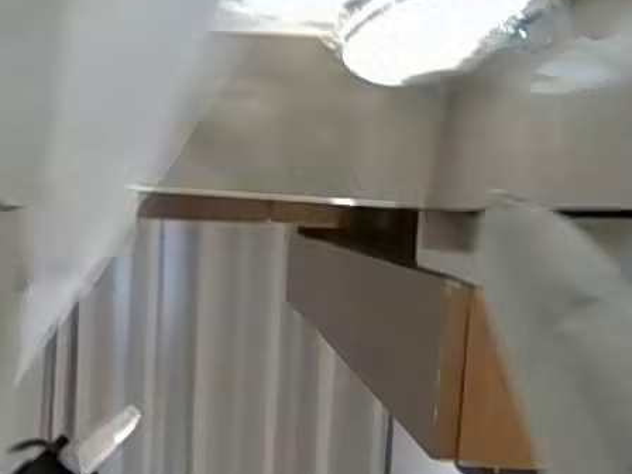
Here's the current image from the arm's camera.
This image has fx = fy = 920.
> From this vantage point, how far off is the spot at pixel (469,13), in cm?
I'd say 60.3 centimetres.
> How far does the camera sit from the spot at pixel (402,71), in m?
0.760 metres.
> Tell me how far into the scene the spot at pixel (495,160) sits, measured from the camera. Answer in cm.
That's 69.1 centimetres.
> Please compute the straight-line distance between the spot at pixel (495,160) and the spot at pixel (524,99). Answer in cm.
6.1 centimetres
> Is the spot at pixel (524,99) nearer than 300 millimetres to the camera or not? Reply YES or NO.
NO
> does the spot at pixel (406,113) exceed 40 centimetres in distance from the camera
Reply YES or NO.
YES
